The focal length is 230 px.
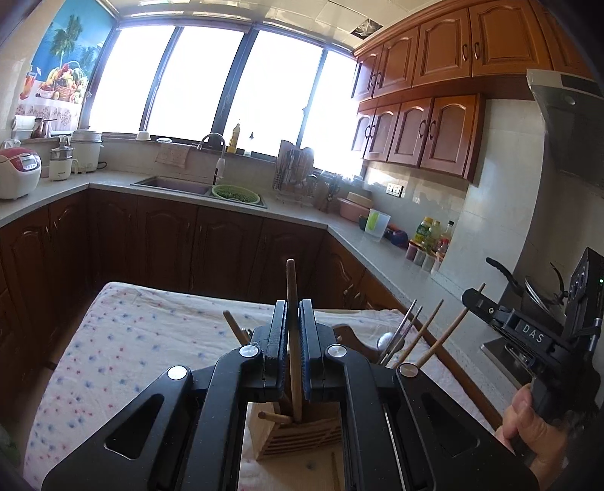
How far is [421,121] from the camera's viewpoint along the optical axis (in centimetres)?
96.0

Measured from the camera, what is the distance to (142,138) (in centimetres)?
138.5

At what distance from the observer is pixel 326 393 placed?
0.068m

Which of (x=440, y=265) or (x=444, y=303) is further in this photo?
(x=440, y=265)

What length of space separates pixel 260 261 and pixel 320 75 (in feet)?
5.360

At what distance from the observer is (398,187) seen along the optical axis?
154.1cm

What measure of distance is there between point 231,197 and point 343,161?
1.088 metres

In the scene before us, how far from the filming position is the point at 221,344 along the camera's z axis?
0.375m

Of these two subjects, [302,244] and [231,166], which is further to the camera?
[231,166]

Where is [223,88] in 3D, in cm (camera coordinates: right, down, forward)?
(-53.4, -127.0, 149.1)

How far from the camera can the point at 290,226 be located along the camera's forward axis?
1271 mm

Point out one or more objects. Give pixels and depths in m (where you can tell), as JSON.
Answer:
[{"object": "wooden holder", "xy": [298, 434], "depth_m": 0.173}, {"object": "desk", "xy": [132, 340], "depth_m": 0.304}, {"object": "wooden utensil", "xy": [291, 302]}]

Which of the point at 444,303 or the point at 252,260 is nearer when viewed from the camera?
the point at 444,303

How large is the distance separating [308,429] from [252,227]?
111.7 cm

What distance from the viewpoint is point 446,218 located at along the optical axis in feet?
3.560

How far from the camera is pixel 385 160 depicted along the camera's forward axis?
49.92 inches

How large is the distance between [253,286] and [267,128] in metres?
1.236

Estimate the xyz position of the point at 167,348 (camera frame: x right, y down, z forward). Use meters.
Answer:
(-0.205, 0.167, 0.322)
